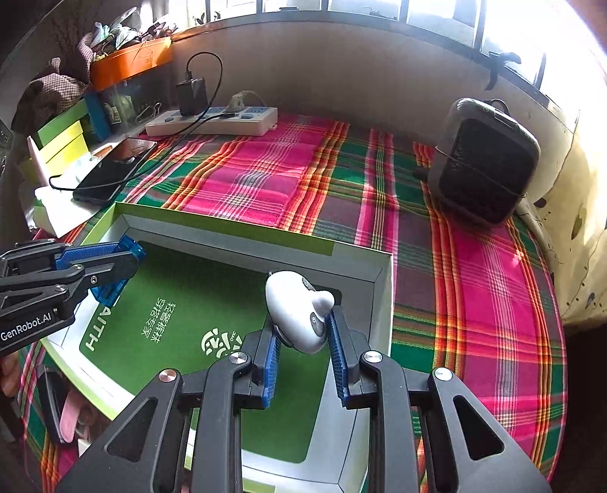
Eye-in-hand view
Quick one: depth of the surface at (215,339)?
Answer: approx. 135mm
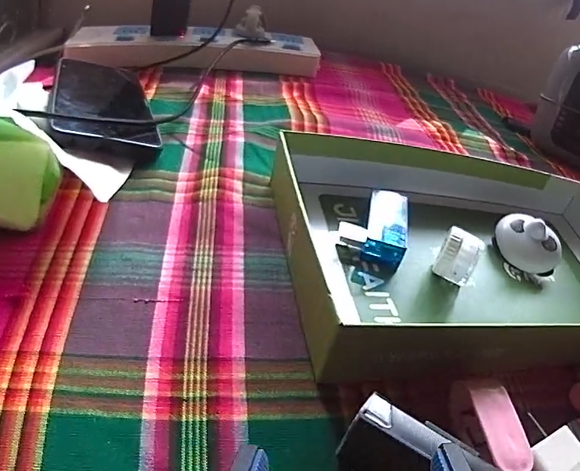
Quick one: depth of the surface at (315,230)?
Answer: approx. 251mm
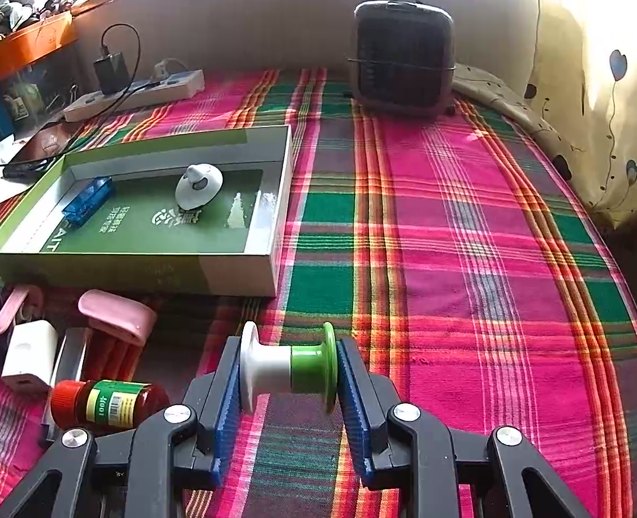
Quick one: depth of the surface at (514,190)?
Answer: approx. 267mm
